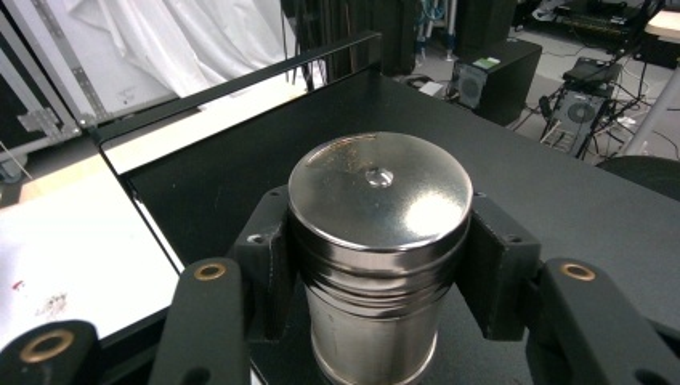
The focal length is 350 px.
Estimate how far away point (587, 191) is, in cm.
18.2
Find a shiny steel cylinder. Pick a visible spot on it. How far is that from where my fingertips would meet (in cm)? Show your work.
Where the fingertips would meet: pixel (367, 211), depth ≈ 11.2 cm
Shiny steel cylinder: pixel (380, 188), depth ≈ 7.0 cm
Forward = object depth − fingertip depth = 7.0 − 11.2 = -4.2 cm
Right of the fingertips ≈ -0.1 cm
Down from the fingertips ≈ -0.7 cm
Straight-line distance = √(forward² + right² + down²) = √((-4.2)² + (-0.1)² + (-0.7)²) = 4.3 cm
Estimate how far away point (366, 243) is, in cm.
6.1
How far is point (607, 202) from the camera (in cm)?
17.6
